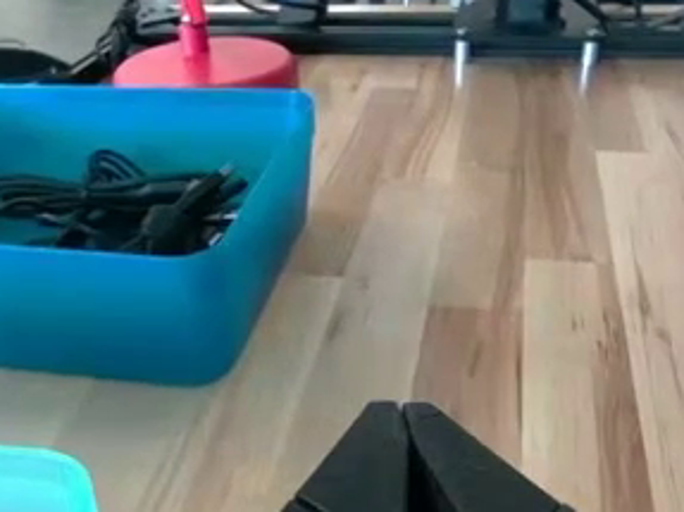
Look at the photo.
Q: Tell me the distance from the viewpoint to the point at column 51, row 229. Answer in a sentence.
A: Measured from the camera, the point at column 51, row 229 is 44 centimetres away.
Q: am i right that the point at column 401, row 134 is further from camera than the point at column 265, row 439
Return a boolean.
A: true
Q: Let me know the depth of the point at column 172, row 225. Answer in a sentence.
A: The camera is separated from the point at column 172, row 225 by 37 centimetres.
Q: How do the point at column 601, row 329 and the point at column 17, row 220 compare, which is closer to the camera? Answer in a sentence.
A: Between the point at column 601, row 329 and the point at column 17, row 220, the one that comes first in depth is the point at column 601, row 329.
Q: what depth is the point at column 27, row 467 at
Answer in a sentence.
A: In this image, the depth of the point at column 27, row 467 is roughly 20 centimetres.
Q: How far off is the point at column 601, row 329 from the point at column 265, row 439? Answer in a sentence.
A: distance from the point at column 265, row 439 to the point at column 601, row 329 is roughly 16 centimetres
